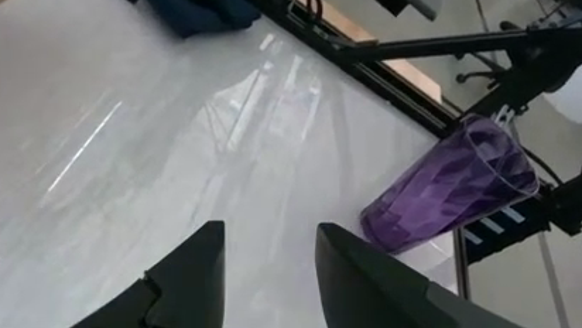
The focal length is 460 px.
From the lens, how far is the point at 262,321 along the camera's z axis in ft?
1.263

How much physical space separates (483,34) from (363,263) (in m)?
0.657

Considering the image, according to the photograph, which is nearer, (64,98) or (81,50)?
(64,98)

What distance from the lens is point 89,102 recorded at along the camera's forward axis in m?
0.401

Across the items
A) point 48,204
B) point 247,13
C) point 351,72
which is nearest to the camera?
point 48,204

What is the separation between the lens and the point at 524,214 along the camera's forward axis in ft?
2.697

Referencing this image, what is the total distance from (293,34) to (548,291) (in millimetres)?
2467

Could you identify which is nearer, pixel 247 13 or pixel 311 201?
pixel 311 201

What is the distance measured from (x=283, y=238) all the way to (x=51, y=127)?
0.236 meters

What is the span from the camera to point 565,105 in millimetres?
4186

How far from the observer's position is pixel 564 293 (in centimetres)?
262.9

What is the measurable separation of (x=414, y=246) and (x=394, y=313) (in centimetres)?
47.1

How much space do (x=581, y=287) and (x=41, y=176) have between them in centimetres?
310.5

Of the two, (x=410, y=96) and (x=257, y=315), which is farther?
(x=410, y=96)

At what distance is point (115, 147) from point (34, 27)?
0.488 feet

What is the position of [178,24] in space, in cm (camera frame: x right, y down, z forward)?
(-13.2, -16.3, 52.0)

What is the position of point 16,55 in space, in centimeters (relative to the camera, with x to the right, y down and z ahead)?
(-24.7, -9.8, 38.1)

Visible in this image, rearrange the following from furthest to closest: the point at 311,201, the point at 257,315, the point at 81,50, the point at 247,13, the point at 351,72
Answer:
1. the point at 351,72
2. the point at 247,13
3. the point at 311,201
4. the point at 81,50
5. the point at 257,315

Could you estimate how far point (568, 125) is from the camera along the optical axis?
4.156 m

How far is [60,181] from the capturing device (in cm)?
34.3

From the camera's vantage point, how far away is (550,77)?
0.670m

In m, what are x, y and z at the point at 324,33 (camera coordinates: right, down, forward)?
(0.048, -0.197, 0.699)

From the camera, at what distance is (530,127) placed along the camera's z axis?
3.644 meters
